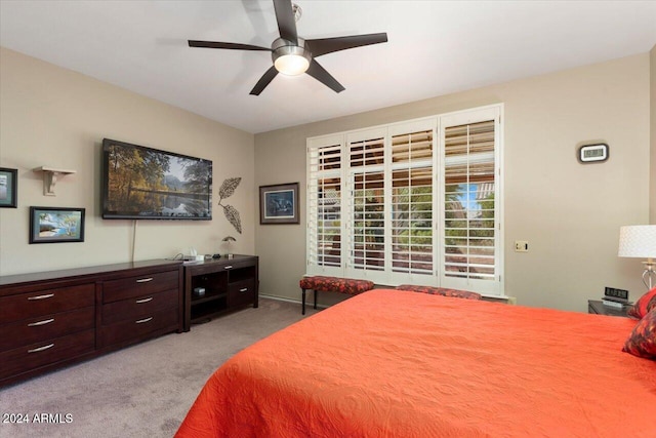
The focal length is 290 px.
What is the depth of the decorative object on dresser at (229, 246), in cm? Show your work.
Edges: (231, 236), (226, 257)
True size: about 33.4 cm
Size in the image = sqrt((231 - 226)^2 + (257 - 236)^2) = 22 px
Depth = focal length * true size / size in the image = 290 * 33.4 / 22 = 440.3 cm
